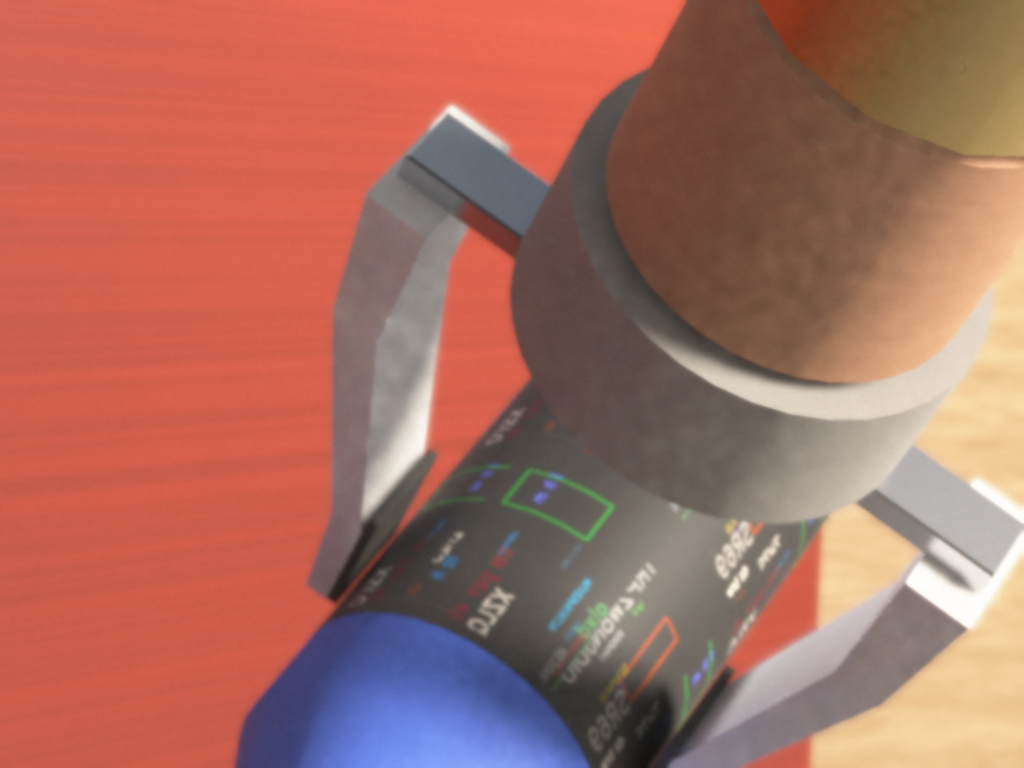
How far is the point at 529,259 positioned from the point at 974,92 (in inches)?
4.02

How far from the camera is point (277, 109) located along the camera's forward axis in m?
0.975

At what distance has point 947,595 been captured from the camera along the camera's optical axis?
0.529m

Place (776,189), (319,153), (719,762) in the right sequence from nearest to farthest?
1. (776,189)
2. (719,762)
3. (319,153)

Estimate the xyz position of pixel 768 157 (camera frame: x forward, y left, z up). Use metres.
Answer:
(0.464, -0.037, 0.033)

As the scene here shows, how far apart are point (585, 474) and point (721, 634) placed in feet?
0.139

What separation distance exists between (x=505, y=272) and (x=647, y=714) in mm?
492

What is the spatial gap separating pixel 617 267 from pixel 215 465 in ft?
1.568

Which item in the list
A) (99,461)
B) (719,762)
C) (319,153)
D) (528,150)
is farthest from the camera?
(528,150)

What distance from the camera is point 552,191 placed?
0.517m

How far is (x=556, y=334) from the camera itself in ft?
1.673

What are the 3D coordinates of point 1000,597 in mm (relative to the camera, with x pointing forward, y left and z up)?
(3209, -487, -213)

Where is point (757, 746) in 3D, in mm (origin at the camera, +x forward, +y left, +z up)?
(577, -44, -65)

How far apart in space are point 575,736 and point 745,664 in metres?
0.671

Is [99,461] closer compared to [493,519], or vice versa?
[493,519]

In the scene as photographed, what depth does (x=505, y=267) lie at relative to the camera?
1.088 meters

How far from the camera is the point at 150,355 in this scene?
3.060 ft

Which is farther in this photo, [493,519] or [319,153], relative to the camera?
[319,153]

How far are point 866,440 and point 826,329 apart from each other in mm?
28

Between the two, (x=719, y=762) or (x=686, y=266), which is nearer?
(x=686, y=266)

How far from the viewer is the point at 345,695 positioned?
1.900 ft

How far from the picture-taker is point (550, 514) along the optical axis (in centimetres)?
61.2

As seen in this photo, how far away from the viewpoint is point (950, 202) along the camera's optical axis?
0.460 m
